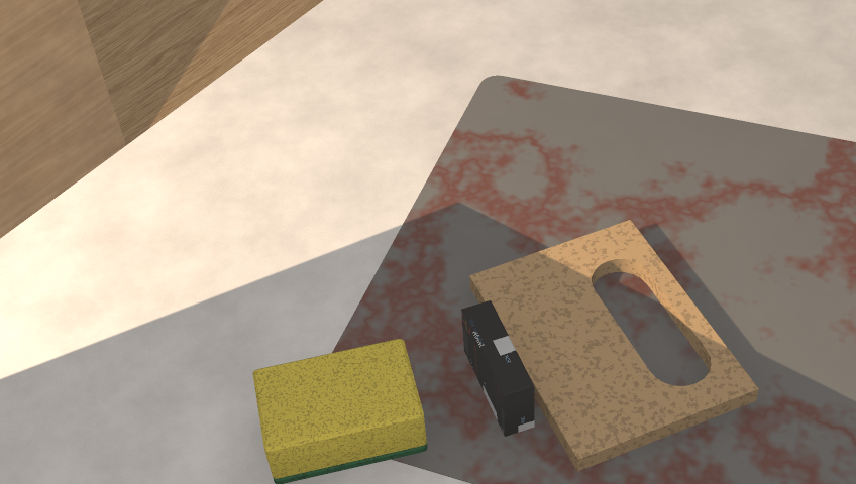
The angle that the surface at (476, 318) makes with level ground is 0°.
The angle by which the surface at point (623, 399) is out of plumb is 90°.
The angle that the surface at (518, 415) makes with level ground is 90°.
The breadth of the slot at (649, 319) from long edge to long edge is 4.1 centimetres.
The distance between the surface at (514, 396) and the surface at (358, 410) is 9.4 centimetres.
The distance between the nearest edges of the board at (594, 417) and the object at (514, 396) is 0.6 centimetres.
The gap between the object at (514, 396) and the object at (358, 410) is 4.1 centimetres.
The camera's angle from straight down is 44°.
